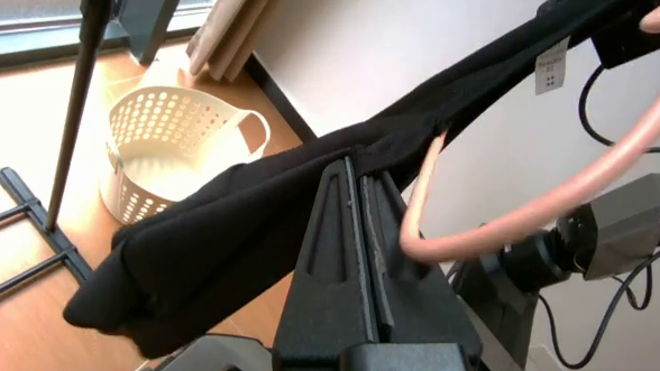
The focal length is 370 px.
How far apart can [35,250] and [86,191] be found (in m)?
0.22

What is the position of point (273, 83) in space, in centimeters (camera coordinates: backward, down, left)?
(-173.5, -48.6, 26.9)

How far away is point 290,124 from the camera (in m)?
1.80

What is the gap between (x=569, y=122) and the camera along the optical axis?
1.17 m

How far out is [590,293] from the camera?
1317mm

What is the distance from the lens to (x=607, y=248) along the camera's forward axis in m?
0.46

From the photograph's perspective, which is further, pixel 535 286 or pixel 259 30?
pixel 259 30

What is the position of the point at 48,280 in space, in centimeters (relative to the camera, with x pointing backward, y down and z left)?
(-91.0, 24.3, 71.5)

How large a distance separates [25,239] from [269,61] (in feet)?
3.83

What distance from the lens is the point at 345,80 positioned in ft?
5.03

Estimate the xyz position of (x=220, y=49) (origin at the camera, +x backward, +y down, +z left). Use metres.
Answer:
(-1.426, -0.534, 0.429)

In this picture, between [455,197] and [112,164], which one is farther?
[455,197]

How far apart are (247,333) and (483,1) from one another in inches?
51.19

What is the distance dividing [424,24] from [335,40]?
0.37m

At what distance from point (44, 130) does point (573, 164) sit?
1.68 meters

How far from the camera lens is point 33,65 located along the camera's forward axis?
3.711ft

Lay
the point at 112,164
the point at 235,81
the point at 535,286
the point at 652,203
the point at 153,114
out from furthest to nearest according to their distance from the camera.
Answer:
1. the point at 235,81
2. the point at 153,114
3. the point at 112,164
4. the point at 535,286
5. the point at 652,203

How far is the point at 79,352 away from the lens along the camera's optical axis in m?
0.88

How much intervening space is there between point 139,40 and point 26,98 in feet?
1.38

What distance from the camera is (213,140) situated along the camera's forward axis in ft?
4.00

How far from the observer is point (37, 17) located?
44.19 inches

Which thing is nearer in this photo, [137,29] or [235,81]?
[137,29]

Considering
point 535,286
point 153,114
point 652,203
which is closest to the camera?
point 652,203
